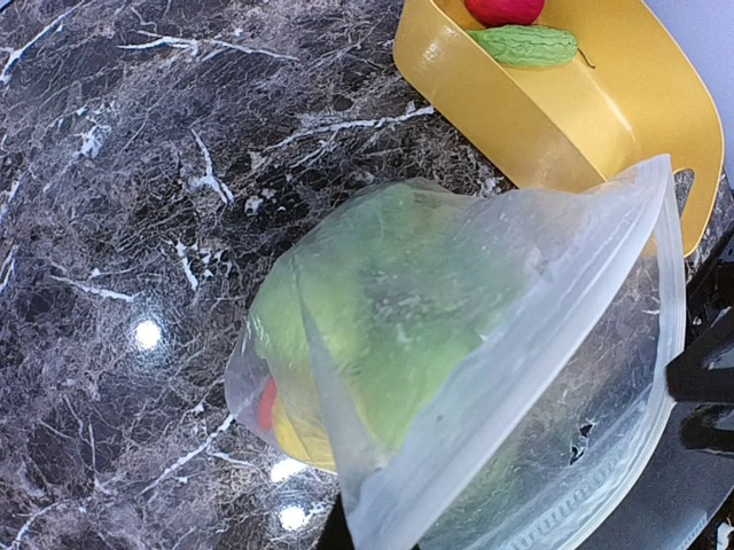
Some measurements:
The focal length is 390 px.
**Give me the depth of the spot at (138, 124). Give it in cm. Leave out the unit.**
27.6

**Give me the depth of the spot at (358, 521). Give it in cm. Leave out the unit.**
6.7

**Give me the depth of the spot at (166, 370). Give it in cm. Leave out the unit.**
28.3

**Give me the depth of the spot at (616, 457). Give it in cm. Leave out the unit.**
12.3

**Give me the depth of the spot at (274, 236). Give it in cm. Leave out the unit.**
29.7

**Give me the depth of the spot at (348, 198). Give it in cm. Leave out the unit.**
30.7

